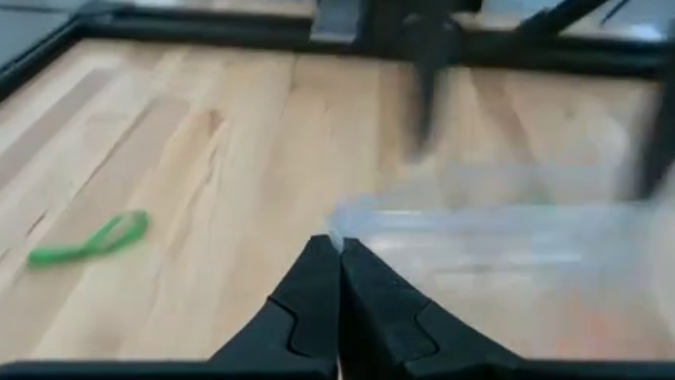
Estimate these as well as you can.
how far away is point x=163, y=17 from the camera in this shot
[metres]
Close to 0.601 m.
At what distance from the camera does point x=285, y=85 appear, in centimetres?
Roughly 51.2 cm from the viewpoint.
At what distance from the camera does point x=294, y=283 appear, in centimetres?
Roughly 8.0 cm from the viewpoint.
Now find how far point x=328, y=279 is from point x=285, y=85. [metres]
They're about 0.449 m apart.
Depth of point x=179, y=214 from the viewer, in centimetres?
Its depth is about 34.8 cm.
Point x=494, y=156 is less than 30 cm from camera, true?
no
